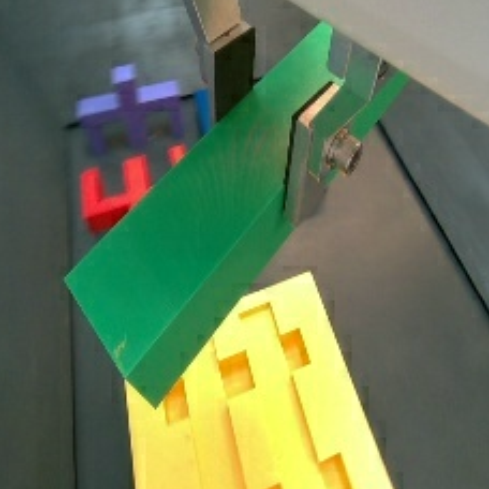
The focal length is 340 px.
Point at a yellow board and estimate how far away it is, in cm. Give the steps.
Position in the image: (271, 412)
Edges: (134, 470), (353, 387)
Size in pixels = √((353 − 134)² + (470 − 387)²) = 234 px
True size ≈ 22.7 cm
Depth = focal length × true size / size in pixels = 340 × 22.7 / 234 = 33.0 cm
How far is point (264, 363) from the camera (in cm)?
37.2
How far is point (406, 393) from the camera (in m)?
0.405
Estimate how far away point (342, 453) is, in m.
0.327
